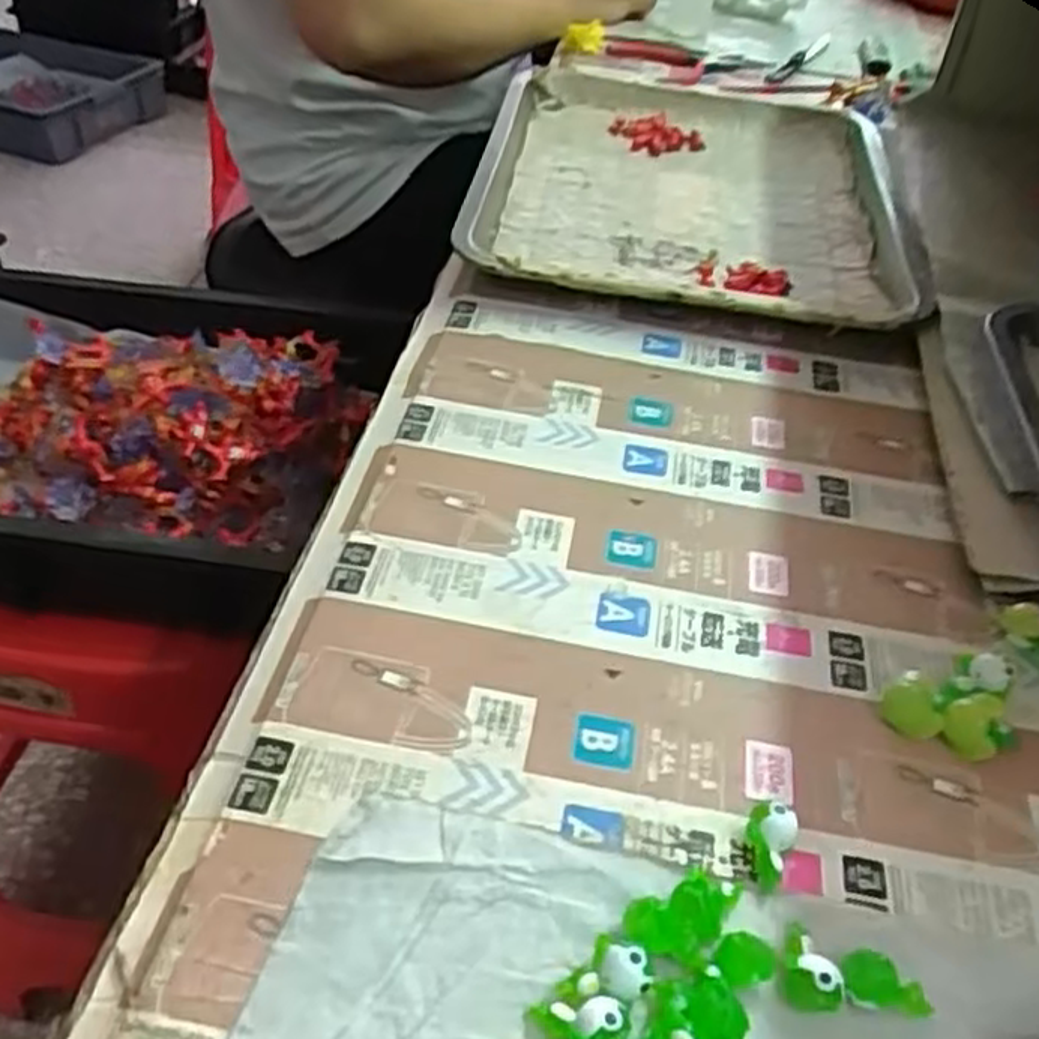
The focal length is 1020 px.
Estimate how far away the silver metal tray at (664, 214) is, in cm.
64.2
